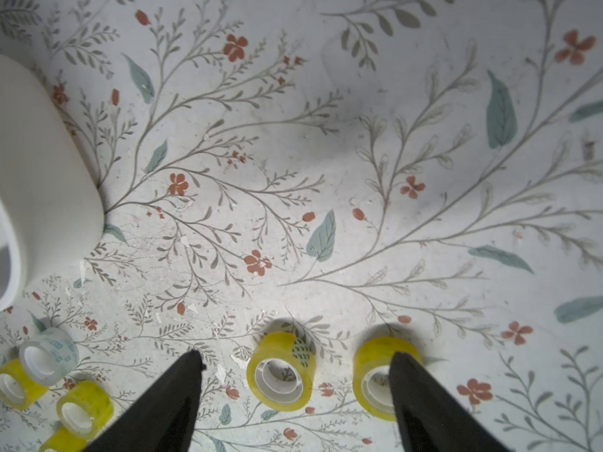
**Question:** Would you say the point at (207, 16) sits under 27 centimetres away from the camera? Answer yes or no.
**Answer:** yes

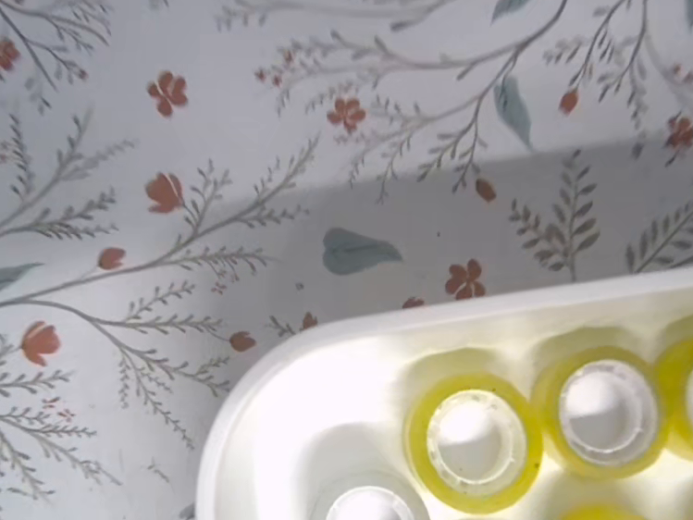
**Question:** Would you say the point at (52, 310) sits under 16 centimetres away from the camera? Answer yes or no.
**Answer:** no

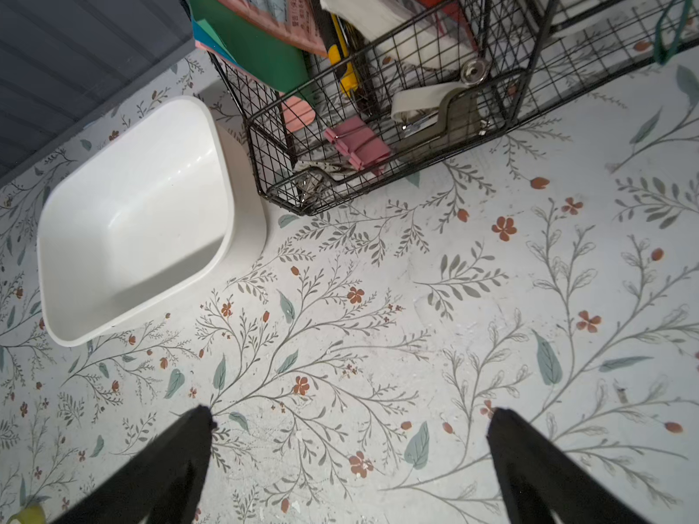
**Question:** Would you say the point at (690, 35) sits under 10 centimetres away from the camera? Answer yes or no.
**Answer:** no

